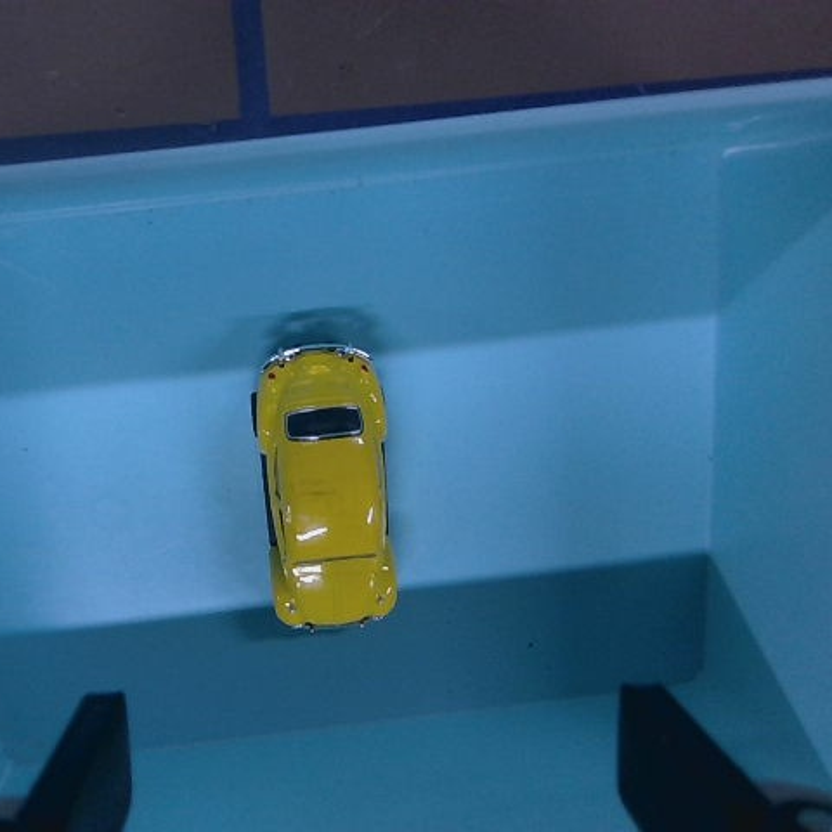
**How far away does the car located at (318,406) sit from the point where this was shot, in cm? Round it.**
about 27 cm

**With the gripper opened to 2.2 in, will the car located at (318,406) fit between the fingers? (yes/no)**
yes

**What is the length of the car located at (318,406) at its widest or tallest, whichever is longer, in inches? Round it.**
about 4 in

